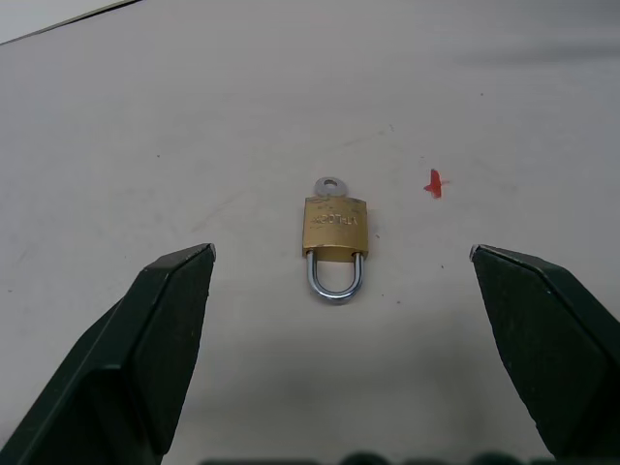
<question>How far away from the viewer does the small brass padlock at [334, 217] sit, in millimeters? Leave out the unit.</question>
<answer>136</answer>
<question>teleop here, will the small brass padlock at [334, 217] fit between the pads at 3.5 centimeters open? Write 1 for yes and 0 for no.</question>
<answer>1</answer>
